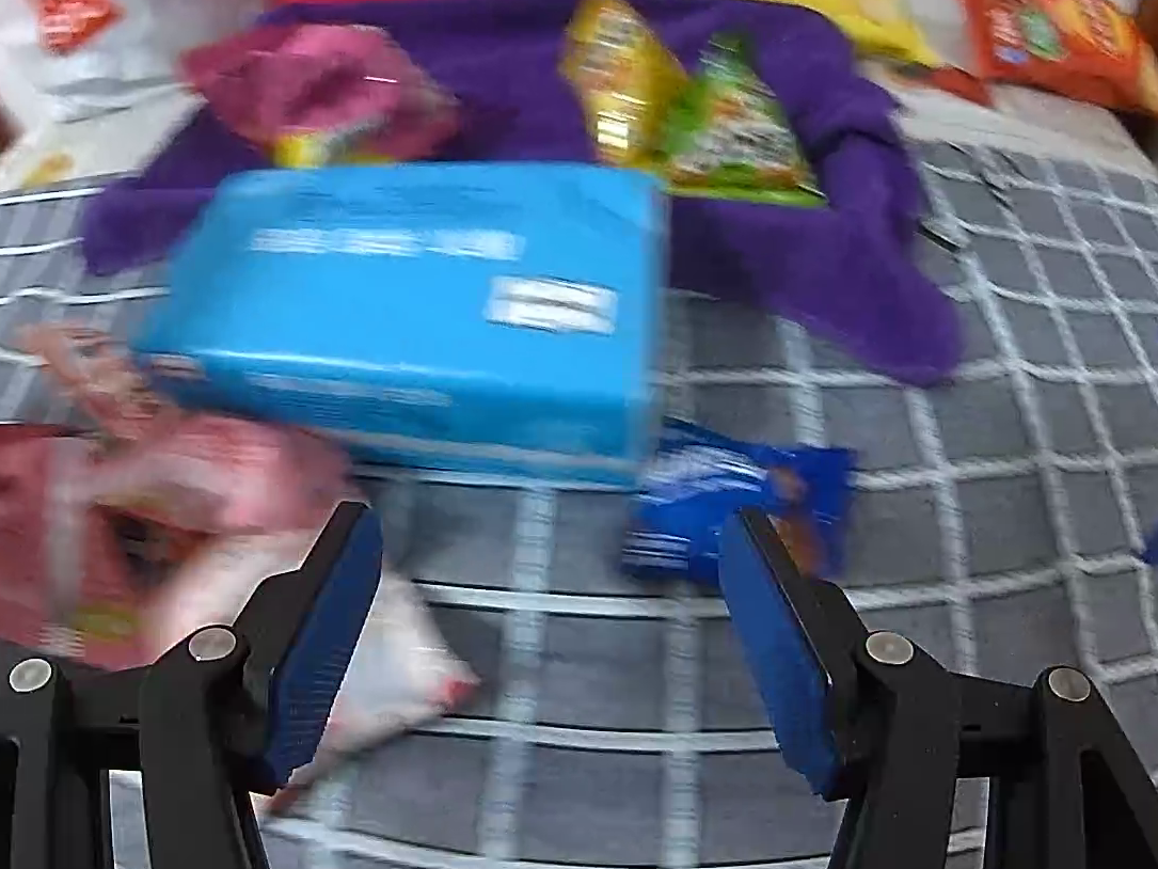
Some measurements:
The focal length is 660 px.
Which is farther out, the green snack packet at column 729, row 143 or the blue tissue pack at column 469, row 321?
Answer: The green snack packet
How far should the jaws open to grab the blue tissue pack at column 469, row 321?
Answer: 9.3 cm
